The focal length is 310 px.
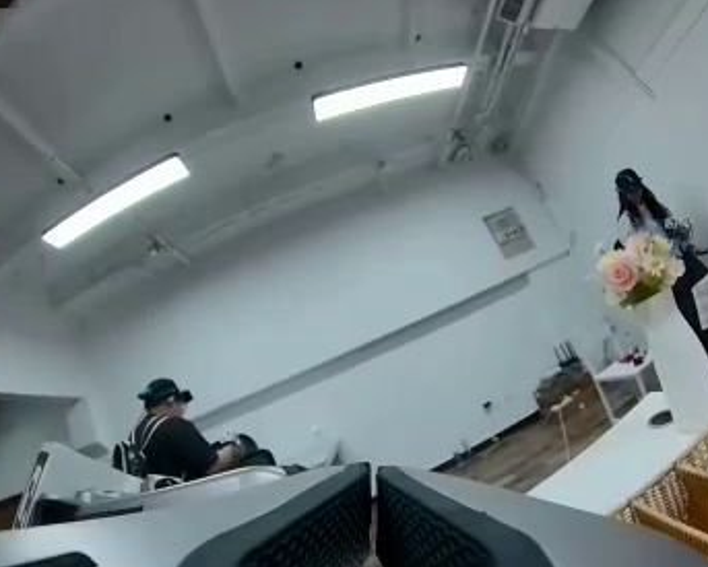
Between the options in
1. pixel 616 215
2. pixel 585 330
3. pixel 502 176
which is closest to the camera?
pixel 616 215

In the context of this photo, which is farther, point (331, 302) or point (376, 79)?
point (331, 302)

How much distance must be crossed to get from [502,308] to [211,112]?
3176 millimetres

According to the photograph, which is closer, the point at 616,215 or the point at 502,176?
the point at 616,215

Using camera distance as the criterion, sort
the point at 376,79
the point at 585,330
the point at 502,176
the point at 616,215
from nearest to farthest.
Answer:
the point at 376,79, the point at 616,215, the point at 585,330, the point at 502,176

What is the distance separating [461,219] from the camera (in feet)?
10.651

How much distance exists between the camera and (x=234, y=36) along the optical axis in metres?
1.785

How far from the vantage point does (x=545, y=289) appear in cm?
302.6

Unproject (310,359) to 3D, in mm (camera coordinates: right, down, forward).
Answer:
(-409, 709, 2847)

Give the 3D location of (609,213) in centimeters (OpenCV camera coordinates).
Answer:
(247.7, -73.9, 250.4)

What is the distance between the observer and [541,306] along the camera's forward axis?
297.2 cm

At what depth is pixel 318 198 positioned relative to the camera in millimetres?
3251

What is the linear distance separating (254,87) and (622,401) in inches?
153.64

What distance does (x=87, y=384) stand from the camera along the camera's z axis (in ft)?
9.018

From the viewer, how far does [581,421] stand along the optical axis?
2053 mm

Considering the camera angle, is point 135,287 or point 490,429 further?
point 135,287

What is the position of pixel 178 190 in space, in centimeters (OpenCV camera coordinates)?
(-158.7, -85.9, 262.7)

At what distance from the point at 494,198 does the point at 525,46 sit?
1.627m

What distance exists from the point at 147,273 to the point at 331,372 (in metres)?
2.239

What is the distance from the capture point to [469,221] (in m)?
3.237

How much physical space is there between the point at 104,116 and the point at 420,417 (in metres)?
3.538

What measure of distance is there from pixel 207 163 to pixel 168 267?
4.201 feet

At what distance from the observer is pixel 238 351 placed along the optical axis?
9.468ft
